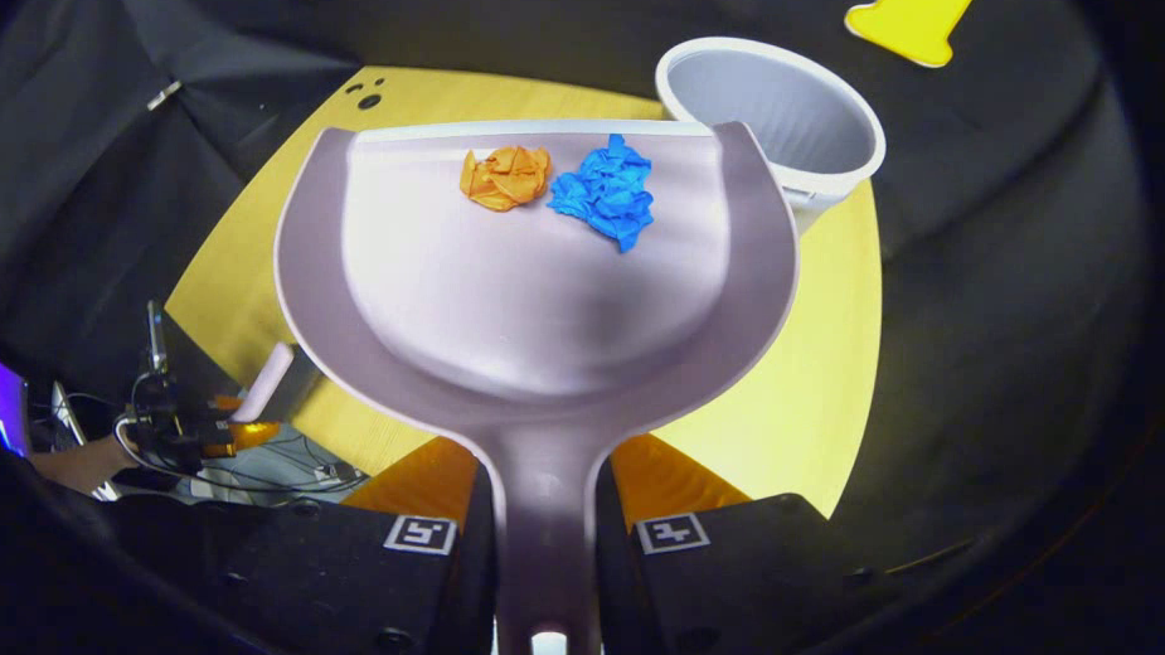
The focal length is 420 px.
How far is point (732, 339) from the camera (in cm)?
13.4
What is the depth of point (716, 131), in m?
0.17
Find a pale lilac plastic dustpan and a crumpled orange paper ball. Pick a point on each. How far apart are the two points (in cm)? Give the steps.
Pale lilac plastic dustpan: pixel (542, 297), depth ≈ 16.6 cm
Crumpled orange paper ball: pixel (503, 178), depth ≈ 17.4 cm
Difference across the image ≈ 6.0 cm
Depth difference = 17.4 − 16.6 = 0.8 cm
Straight-line distance = √(difference across the image² + depth difference²) = √(6.0² + 0.8²) = 6.1 cm
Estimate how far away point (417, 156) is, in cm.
18.5
